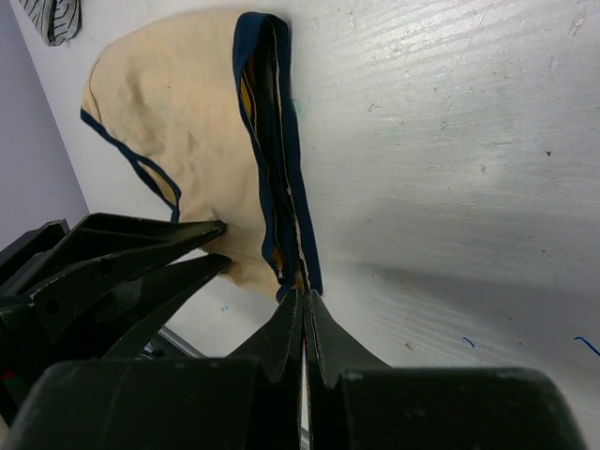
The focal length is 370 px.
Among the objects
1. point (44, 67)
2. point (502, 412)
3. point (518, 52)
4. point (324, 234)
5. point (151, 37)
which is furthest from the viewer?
point (44, 67)

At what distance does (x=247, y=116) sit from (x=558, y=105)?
0.387ft

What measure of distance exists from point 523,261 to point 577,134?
1.62 inches

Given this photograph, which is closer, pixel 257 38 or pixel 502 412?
pixel 502 412

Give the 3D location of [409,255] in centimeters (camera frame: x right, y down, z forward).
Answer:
(4.2, 1.0, 15.1)

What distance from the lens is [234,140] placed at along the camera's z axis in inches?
7.82

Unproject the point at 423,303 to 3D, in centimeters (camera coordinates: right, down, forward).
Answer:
(4.8, 3.0, 15.4)

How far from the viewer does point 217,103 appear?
0.652 feet

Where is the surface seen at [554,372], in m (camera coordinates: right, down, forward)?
(0.083, 0.048, 0.123)

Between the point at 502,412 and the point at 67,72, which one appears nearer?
the point at 502,412

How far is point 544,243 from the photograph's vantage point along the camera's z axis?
111 mm

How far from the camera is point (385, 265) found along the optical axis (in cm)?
16.2

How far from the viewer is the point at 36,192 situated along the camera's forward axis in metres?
0.566

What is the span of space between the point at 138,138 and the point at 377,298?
207 millimetres

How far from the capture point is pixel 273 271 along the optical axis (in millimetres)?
216

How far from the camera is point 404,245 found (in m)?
0.150

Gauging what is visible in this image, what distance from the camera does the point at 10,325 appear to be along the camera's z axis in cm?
13.5

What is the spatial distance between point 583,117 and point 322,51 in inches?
3.70

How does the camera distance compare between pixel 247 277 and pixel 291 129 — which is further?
pixel 247 277

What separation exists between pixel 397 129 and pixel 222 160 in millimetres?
113

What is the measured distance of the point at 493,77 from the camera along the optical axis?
105 mm

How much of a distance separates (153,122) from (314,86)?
0.472ft

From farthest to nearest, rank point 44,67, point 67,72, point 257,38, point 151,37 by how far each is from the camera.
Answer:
point 44,67, point 67,72, point 151,37, point 257,38
